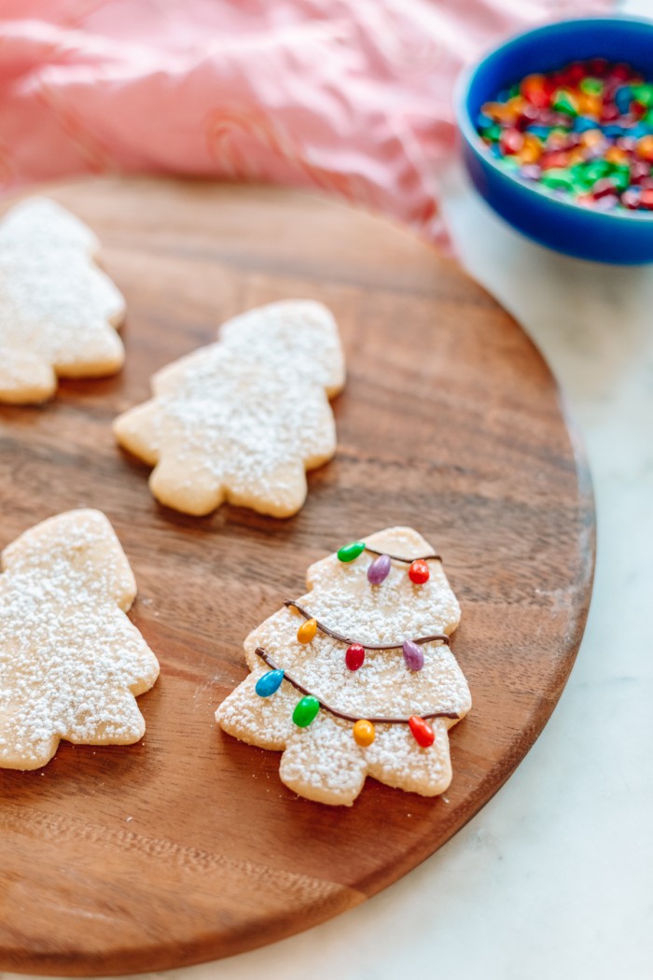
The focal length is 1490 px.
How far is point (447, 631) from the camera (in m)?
0.44
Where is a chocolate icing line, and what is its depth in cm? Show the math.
Position in the image: (344, 713)
Edges: (257, 654), (458, 720)
Apparent size = sqrt((458 - 257)^2 + (720 - 654)^2) = 212 px
Real size ≈ 6.1 cm
Distance = focal length * real size / apparent size = 1490 * 6.1 / 212 = 42.9 cm
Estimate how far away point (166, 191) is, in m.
0.57
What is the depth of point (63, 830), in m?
0.41
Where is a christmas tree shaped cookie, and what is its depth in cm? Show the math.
Position in the image: (358, 674)
Edges: (308, 796), (415, 531)
Apparent size = sqrt((415 - 308)^2 + (796 - 531)^2) = 286 px
Real size ≈ 8.2 cm
Distance = focal length * real size / apparent size = 1490 * 8.2 / 286 = 42.7 cm
